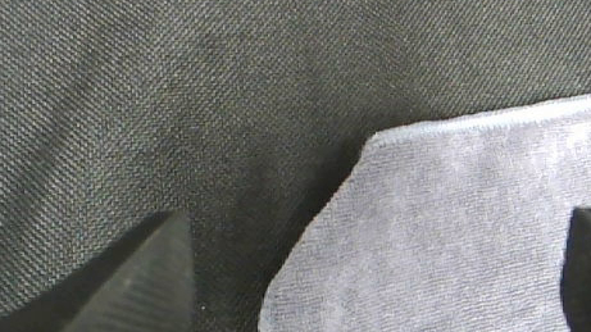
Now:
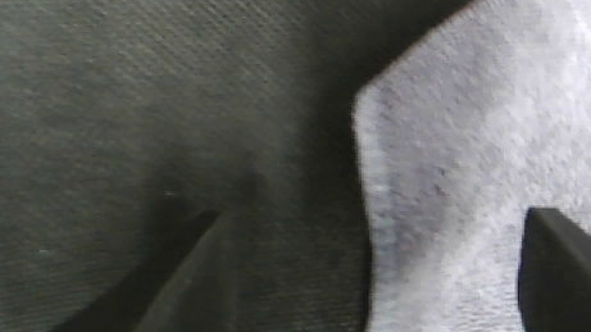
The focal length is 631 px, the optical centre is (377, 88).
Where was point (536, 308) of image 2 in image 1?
on the gripper
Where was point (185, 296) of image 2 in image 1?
on the gripper
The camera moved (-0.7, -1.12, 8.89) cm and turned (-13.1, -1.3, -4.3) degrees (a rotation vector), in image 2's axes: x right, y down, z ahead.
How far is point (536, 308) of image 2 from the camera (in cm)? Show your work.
Match in image 1: it moves with the camera, so can't triangulate
Estimated depth ≈ 11.1 cm
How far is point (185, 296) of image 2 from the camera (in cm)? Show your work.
Match in image 1: it moves with the camera, so can't triangulate
Estimated depth ≈ 9.0 cm
